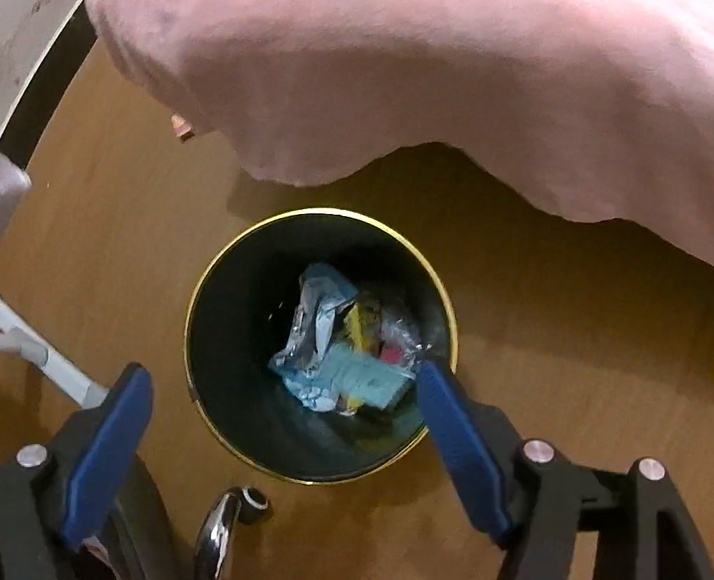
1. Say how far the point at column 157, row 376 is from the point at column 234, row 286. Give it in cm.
31.4
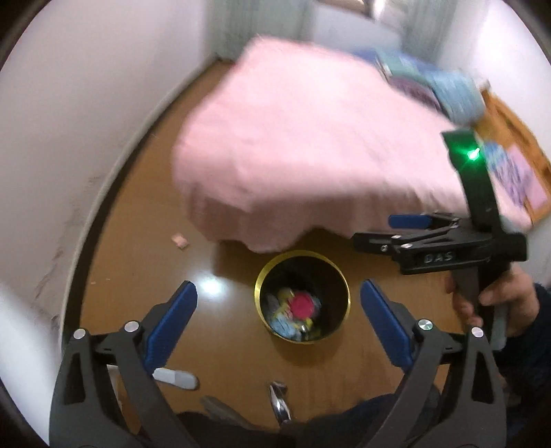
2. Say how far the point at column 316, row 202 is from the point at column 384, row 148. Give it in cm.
40.1
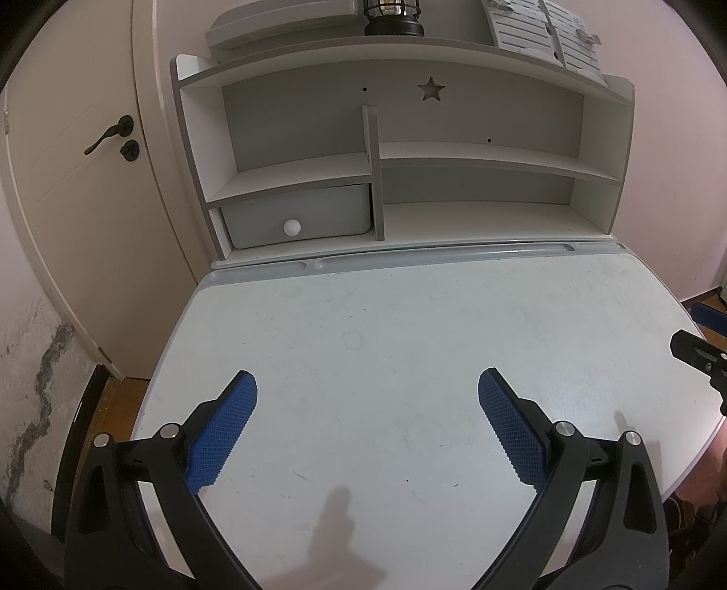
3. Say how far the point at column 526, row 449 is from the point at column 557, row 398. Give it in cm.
18.5
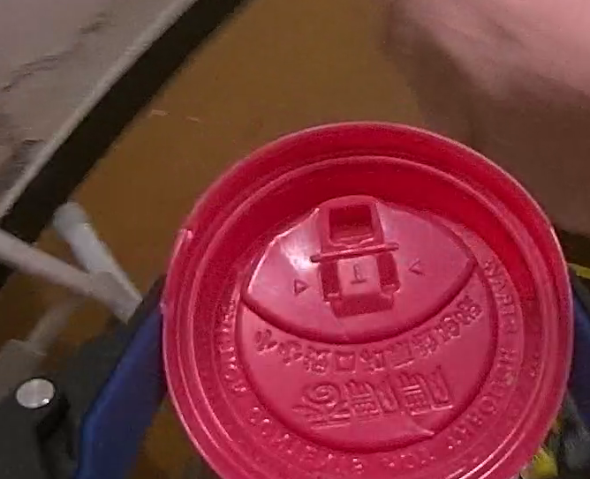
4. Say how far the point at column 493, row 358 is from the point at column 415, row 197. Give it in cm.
3.8
